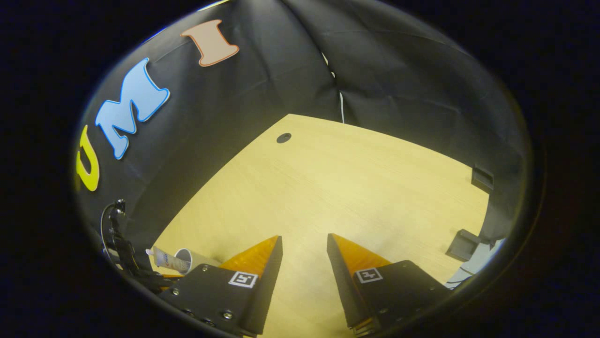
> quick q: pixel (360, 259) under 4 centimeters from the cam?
No
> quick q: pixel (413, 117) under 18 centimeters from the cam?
No
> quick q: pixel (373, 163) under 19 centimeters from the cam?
No
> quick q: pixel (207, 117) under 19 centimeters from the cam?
No
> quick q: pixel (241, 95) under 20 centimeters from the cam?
No
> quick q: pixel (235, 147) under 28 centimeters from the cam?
No
